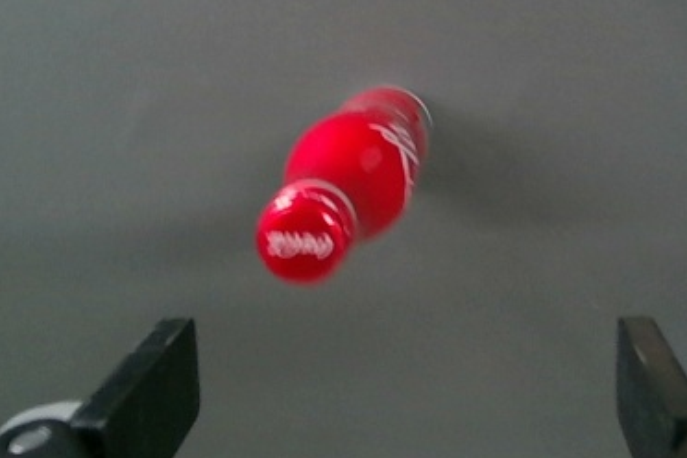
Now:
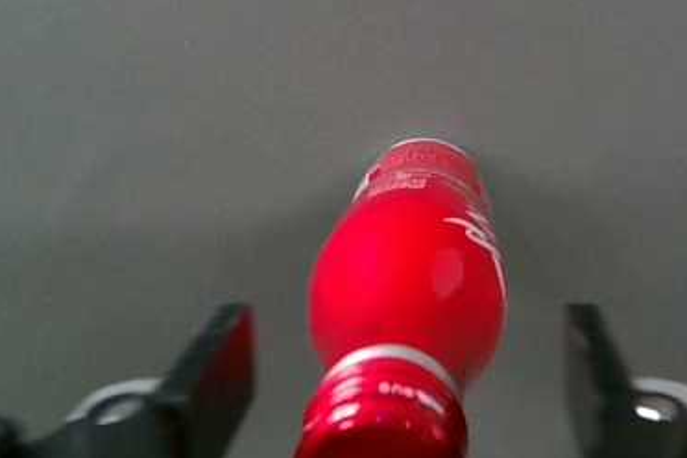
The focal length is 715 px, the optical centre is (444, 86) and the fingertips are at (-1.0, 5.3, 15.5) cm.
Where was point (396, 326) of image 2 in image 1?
[322, 177]
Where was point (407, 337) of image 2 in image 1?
[327, 181]
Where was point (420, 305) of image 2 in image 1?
[347, 168]
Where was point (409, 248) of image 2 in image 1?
[347, 140]
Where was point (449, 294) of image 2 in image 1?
[370, 169]
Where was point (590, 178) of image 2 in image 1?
[511, 118]
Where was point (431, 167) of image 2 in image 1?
[380, 101]
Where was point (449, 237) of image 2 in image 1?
[374, 139]
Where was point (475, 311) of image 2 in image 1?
[386, 184]
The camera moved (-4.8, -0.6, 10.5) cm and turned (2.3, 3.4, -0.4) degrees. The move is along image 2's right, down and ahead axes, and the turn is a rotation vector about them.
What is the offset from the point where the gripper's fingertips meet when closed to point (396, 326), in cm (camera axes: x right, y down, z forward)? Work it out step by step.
In image 1: (322, 177)
Lens distortion: small
Without the rotation = (322, 177) rotated by (-2.3, -3.4, 0.4) degrees = (276, 207)
Parallax in x = 276 - 396 = -120 px
Pixels from centre = 276 - 444 = -168 px
Depth = (focal length × move right - pixels from centre × move ahead) / parallax = (715 × (-4.8) - (-168) × 10.5) / (-120) = (-3432 - (-1764)) / (-120) = -1668 / (-120) = 13.9 cm
Right of the camera = (x - centre x) × depth / focal length = (396 - 444) × 13.9 / 715 = -0.9 cm
Down from the camera = (y - centre y) × depth / focal length = (326 - 86) × 13.9 / 715 = 4.7 cm
From the fingertips = (right, down, depth) - fingertips = (-0.9, 4.7, 13.9) - (-1.0, 5.3, 15.5) = (0.1, -0.6, -1.6) cm
Between the fingers? yes
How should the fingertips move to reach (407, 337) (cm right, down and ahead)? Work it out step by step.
In image 1: (327, 181)
Lens distortion: small
Without the rotation = (327, 181) rotated by (-2.3, -3.4, 0.4) degrees = (281, 211)
Parallax in x = 281 - 407 = -126 px
Pixels from centre = 281 - 444 = -163 px
Depth = (focal length × move right - pixels from centre × move ahead) / parallax = (715 × (-4.8) - (-163) × 10.5) / (-126) = (-3432 - (-1711.5)) / (-126) = -1720.5 / (-126) = 13.7 cm
Right of the camera = (x - centre x) × depth / focal length = (407 - 444) × 13.7 / 715 = -0.7 cm
Down from the camera = (y - centre y) × depth / focal length = (337 - 86) × 13.7 / 715 = 4.8 cm
From the fingertips = (right, down, depth) - fingertips = (-0.7, 4.8, 13.7) - (-1.0, 5.3, 15.5) = (0.3, -0.5, -1.8) cm
Between the fingers? yes
